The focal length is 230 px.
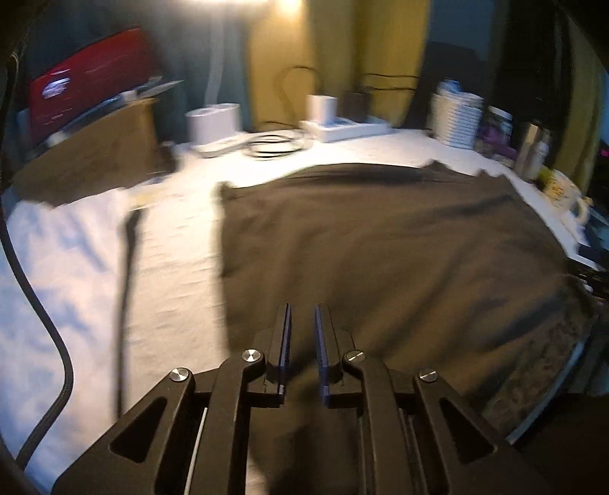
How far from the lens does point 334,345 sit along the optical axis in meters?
0.081

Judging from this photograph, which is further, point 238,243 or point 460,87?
point 460,87

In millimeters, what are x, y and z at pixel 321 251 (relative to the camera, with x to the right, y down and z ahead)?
(16, 1, 203)

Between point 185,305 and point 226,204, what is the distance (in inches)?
4.79

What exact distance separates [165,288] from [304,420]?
0.156 metres

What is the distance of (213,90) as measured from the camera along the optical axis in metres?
0.332

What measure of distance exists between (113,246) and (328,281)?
0.214 metres

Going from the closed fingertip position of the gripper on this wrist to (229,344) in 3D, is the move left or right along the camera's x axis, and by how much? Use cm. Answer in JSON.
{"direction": "left", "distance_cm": 5.1}

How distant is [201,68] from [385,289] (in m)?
0.446

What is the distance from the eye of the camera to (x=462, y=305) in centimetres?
15.5

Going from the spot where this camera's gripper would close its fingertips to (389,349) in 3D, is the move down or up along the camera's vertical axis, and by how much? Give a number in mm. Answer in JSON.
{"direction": "down", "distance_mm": 32}

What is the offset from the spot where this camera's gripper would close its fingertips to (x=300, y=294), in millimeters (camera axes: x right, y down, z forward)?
(-2, -4, 35)

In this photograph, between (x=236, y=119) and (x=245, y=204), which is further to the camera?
(x=236, y=119)

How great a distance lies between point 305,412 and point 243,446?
0.287 ft

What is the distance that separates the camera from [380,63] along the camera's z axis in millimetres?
354

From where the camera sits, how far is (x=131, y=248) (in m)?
0.205

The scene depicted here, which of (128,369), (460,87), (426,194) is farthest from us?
(460,87)

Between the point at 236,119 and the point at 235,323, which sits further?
the point at 236,119

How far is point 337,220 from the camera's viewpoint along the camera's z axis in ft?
0.770

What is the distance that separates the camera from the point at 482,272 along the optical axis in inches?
7.24

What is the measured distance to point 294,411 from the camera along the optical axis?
0.380 feet

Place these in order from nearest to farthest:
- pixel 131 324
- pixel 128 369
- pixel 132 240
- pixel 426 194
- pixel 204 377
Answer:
pixel 204 377 < pixel 128 369 < pixel 131 324 < pixel 132 240 < pixel 426 194

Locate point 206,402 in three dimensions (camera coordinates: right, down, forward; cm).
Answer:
(-3.3, 5.2, 6.2)

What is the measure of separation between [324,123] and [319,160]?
0.378 feet

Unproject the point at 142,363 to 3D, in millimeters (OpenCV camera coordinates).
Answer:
(-122, 86, 131)

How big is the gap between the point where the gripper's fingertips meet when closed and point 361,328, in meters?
0.054

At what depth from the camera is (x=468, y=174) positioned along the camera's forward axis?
30.7 centimetres
